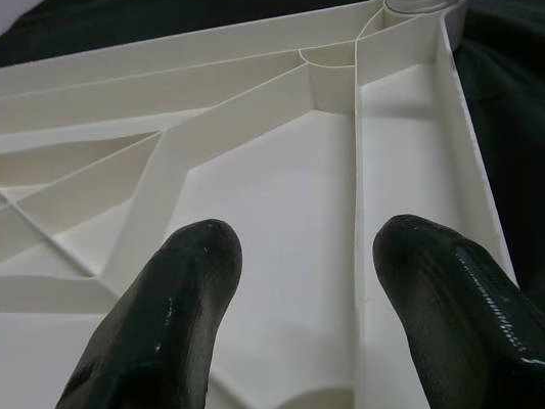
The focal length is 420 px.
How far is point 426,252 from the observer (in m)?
0.078

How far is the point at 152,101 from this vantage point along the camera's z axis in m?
0.309

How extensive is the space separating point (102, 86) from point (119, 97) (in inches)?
0.60

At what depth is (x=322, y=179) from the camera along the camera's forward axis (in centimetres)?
21.1

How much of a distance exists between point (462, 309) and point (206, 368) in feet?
0.149

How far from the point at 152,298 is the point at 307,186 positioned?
0.150 meters

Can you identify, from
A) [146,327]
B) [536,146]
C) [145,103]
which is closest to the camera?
[146,327]

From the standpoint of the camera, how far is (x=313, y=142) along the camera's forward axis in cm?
23.5

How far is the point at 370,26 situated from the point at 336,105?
0.069m

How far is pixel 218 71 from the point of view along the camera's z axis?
0.942 ft

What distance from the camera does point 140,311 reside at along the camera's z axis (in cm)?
6.4

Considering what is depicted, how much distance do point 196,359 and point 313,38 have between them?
10.21 inches

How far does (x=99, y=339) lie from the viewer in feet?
0.205

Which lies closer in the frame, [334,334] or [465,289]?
[465,289]

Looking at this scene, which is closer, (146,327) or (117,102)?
(146,327)

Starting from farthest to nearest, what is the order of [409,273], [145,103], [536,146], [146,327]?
[145,103] → [536,146] → [409,273] → [146,327]

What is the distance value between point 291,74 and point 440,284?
0.196m

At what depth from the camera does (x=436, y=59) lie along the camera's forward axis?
26.5cm

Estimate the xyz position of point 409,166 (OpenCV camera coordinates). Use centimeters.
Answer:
(6.6, -1.9, 20.3)

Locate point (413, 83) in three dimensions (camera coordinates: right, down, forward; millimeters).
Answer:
(86, -74, 256)

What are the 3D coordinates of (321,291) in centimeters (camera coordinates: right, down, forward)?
(1.9, 3.3, 15.9)

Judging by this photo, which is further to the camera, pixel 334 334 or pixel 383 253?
pixel 334 334

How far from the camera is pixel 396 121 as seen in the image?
0.233m
